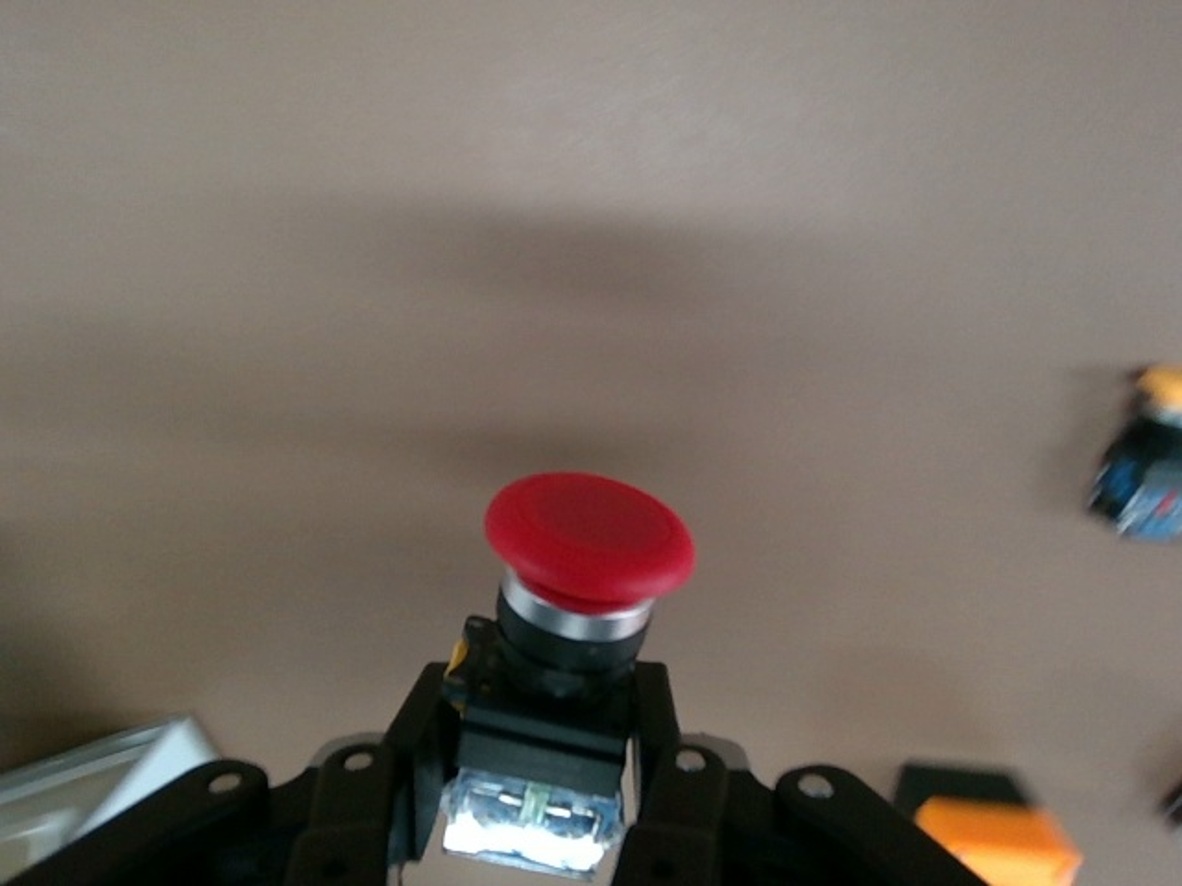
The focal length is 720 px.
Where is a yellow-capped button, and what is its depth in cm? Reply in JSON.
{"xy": [1145, 469], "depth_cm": 33.6}
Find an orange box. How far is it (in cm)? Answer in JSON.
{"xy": [990, 840], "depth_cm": 38.6}
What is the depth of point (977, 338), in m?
0.34
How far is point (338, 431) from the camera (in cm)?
37.3
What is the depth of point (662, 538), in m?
0.13
